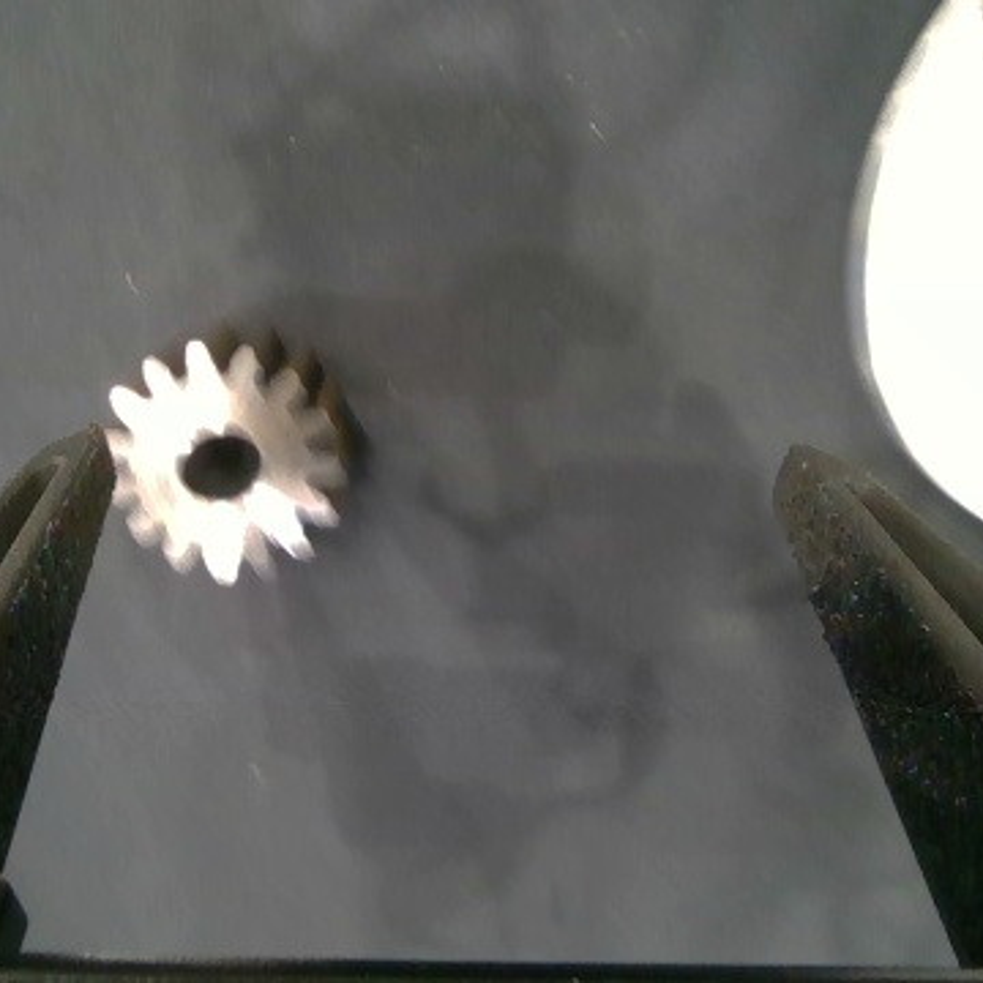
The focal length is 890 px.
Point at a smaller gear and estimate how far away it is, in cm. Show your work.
Position in the image: (225, 457)
Opposite edges: (226, 334), (226, 582)
Apparent span = 582 - 334 = 248 px
Actual span ≈ 4.9 cm
Distance from the camera = focal length × actual span / apparent span = 890 × 4.9 / 248 = 17.6 cm
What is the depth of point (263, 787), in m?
0.21
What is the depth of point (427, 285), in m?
0.17
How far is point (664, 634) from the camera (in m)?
0.20
